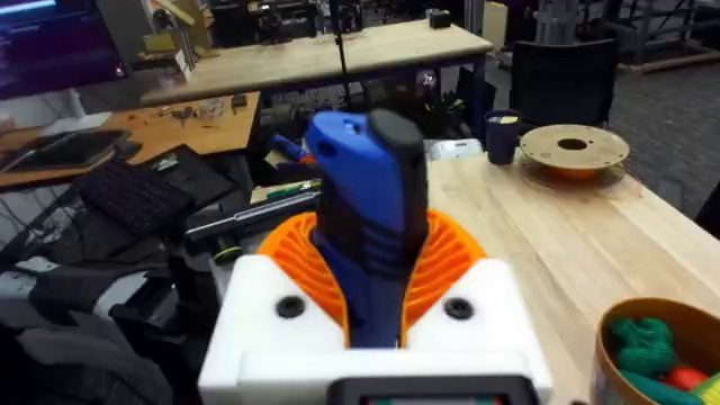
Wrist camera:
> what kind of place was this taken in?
It looks like a cluttered workshop or lab with wooden-topped desks.
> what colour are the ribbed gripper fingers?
The ribbed fingers are bright orange.
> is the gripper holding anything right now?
Yes, it's holding a blue and black object that looks like a tool handle.
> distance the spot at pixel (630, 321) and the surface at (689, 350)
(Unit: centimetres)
About 6.0 centimeters.
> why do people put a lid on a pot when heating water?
The lid traps heat and steam, so the water boils faster.
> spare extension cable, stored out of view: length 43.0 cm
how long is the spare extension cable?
43.0 cm
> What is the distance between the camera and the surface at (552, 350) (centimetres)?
About 52.2 centimeters.
